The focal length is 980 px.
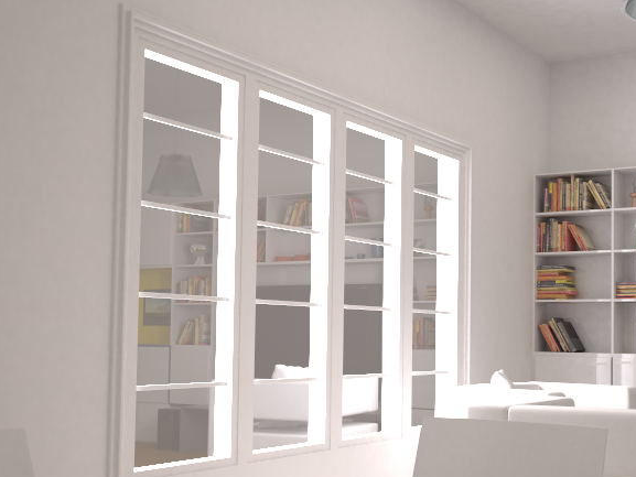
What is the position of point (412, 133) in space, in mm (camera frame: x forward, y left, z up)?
(6336, -615, 677)

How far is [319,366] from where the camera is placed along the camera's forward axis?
5.45 m

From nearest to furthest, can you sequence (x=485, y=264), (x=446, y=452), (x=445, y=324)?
(x=446, y=452)
(x=445, y=324)
(x=485, y=264)

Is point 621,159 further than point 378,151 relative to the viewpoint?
Yes

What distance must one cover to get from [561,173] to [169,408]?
4.48 metres

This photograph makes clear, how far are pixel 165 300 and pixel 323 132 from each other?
5.17ft

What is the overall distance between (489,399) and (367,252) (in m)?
1.18

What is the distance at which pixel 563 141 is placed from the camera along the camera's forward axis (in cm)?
825

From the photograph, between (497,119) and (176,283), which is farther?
(497,119)

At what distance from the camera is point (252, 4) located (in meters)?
5.04

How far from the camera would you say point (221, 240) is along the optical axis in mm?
4829

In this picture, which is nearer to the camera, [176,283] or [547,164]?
[176,283]

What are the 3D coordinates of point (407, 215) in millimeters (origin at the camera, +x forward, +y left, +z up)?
(6234, -571, 148)

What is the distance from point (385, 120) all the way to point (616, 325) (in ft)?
9.28

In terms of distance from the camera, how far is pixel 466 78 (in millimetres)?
7018

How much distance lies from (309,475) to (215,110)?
6.53ft

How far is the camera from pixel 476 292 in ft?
23.0

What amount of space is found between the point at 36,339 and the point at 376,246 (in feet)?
8.57

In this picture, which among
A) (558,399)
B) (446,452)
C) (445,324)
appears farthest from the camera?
(445,324)

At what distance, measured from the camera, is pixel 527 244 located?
7.83m

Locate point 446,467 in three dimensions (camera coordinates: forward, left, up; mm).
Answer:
(2325, -311, -555)

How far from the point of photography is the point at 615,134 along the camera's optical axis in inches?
315

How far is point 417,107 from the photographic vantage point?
640 centimetres
